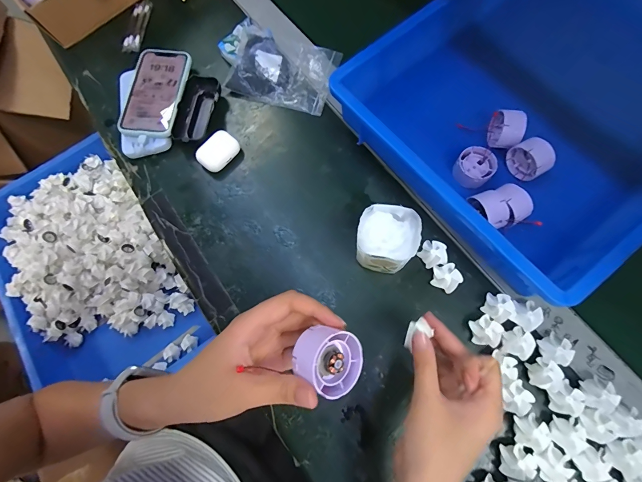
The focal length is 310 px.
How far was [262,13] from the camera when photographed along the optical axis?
0.54 meters

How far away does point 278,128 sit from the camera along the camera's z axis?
47.2 centimetres

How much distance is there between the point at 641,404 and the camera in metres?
0.33

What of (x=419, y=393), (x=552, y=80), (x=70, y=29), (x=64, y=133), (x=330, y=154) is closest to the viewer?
(x=419, y=393)

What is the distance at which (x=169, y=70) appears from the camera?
483mm

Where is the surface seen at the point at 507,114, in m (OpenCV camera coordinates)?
(0.235, -0.160, 0.396)

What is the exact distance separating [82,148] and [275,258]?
0.61 meters

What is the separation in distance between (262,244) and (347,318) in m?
0.15

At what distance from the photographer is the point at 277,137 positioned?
18.40 inches

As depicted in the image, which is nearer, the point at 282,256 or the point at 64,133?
the point at 282,256

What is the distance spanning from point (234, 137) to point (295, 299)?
318 millimetres

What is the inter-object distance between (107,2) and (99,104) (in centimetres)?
17.4

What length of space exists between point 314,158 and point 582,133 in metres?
0.40

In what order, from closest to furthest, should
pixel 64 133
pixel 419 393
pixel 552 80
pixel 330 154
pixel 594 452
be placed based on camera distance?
pixel 419 393 → pixel 594 452 → pixel 330 154 → pixel 552 80 → pixel 64 133

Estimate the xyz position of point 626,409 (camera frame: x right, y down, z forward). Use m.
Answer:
(0.310, 0.171, 0.319)

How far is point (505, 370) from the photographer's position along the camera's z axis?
33.5 centimetres

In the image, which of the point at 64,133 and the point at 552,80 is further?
the point at 64,133

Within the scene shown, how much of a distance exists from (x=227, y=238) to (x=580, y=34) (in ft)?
2.30

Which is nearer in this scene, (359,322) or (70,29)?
(359,322)

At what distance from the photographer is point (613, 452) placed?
309 mm

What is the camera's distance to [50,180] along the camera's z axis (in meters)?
0.70

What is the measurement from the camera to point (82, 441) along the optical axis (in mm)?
317

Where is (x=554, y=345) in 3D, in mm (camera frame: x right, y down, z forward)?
(253, 113, 340)
